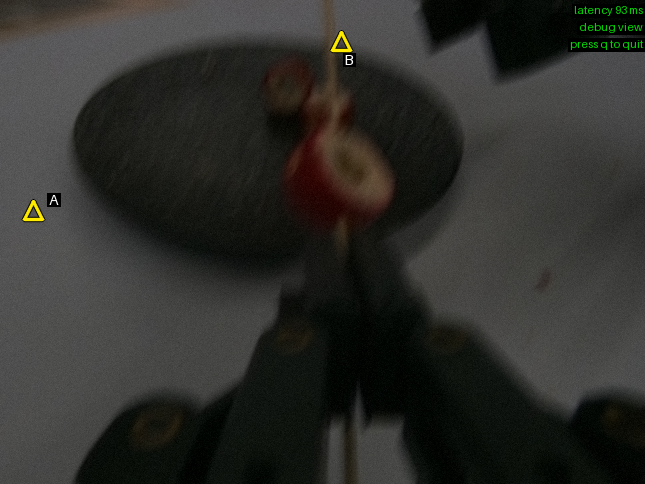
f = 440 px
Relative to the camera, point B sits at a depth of 391 millimeters.
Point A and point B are 293 millimeters apart.
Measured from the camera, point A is 206 millimeters away.
